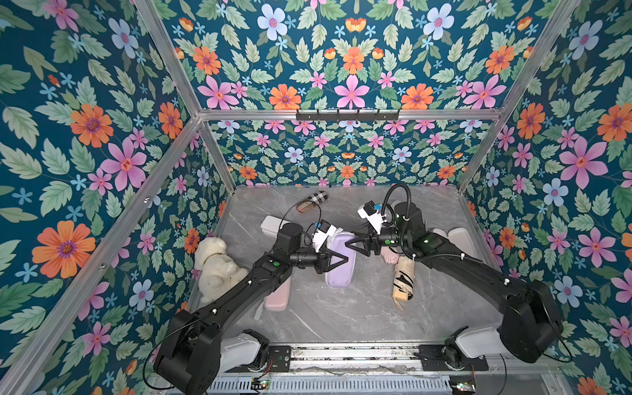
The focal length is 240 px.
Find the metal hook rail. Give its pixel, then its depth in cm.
(317, 117), 93.6 cm
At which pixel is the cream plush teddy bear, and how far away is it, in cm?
(219, 274), 82.7 cm
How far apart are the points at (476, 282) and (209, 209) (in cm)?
104.9
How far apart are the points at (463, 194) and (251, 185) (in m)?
1.114
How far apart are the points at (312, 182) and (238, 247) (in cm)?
47.6
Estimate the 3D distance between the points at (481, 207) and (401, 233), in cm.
67.6
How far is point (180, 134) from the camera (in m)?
0.860
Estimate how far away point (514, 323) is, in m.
0.430
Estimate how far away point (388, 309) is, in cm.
85.5
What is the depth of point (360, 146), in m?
1.089
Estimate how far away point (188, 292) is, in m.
0.929
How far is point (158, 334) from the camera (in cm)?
77.0
